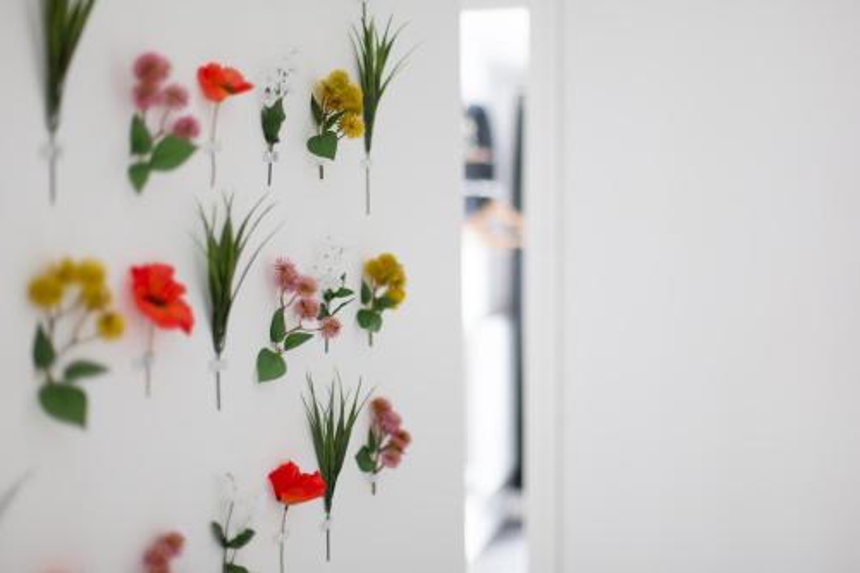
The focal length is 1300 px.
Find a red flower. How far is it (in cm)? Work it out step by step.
Position in the image: (160, 296)
Opposite edges: (138, 267), (188, 332)
Apparent span = √((188 - 138)² + (332 - 267)²) = 82 px
Real span ≈ 8.8 cm
Distance = focal length × real span / apparent span = 1300 × 8.8 / 82 = 139.5 cm
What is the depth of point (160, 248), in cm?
144.4
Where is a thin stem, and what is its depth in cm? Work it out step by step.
Position in the image: (214, 138)
Opposite edges: (210, 186), (217, 104)
Apparent span = √((217 - 210)² + (186 - 104)²) = 82 px
Real span ≈ 9.6 cm
Distance = focal length × real span / apparent span = 1300 × 9.6 / 82 = 152.2 cm
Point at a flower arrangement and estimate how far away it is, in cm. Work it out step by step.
Position in the image: (227, 267)
Opposite edges: (217, 406), (231, 198)
Apparent span = √((231 - 217)² + (406 - 198)²) = 208 px
Real span ≈ 24.3 cm
Distance = focal length × real span / apparent span = 1300 × 24.3 / 208 = 151.9 cm
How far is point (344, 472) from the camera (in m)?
1.790
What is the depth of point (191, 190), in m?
1.483
